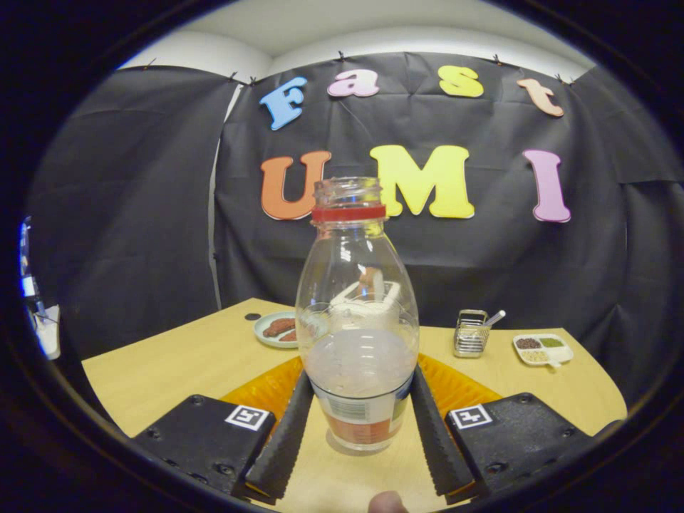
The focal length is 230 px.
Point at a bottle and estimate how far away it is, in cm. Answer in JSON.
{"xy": [358, 321], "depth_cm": 9.2}
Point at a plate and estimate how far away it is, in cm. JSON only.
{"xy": [272, 340], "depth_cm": 50.5}
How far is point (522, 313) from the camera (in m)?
0.614
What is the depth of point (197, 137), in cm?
80.2
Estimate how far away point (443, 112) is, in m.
0.641
